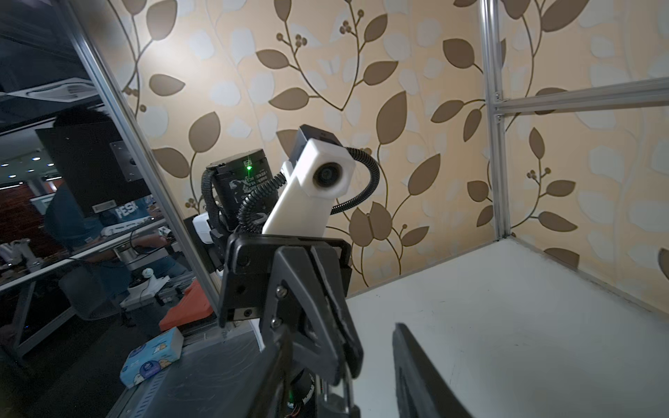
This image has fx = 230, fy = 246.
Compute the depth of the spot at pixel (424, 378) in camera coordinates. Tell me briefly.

About 2.6 in from the camera.

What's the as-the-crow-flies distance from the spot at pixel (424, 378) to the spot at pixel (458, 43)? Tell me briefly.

About 33.9 in.

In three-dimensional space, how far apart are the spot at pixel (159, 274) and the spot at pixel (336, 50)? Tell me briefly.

Looks like 54.3 in.

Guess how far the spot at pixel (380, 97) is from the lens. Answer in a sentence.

I'd say 27.6 in.

